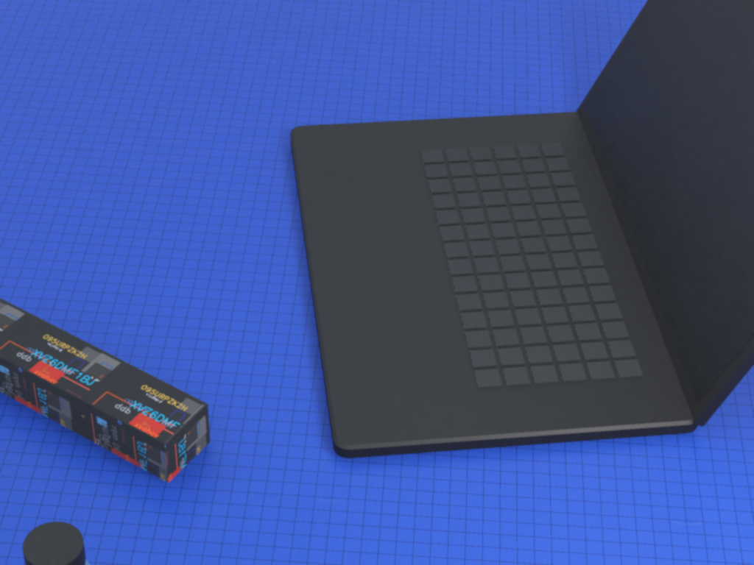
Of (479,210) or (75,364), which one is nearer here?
(75,364)

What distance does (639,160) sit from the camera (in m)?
1.181

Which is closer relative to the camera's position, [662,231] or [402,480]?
[402,480]

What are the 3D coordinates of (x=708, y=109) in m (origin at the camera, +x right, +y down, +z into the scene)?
(0.231, -0.121, 1.112)

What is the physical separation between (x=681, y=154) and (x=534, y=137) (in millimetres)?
164

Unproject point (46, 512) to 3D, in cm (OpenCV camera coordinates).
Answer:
(-20.2, 14.0, 97.6)

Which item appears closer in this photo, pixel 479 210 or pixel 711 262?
pixel 711 262

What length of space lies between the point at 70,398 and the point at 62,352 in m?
0.039

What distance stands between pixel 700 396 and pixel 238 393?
0.302 m

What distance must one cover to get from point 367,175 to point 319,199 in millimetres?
46

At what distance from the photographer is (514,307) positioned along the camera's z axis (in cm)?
111.1

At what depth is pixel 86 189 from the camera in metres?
1.219

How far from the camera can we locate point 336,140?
1255mm

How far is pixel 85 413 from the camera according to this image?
1.006 m

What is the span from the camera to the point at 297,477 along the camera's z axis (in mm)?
1003

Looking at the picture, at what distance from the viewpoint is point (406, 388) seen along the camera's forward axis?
41.28 inches

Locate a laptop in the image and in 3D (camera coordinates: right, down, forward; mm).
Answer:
(543, 254), at (120, -20, 1154)

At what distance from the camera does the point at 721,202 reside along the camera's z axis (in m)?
1.068
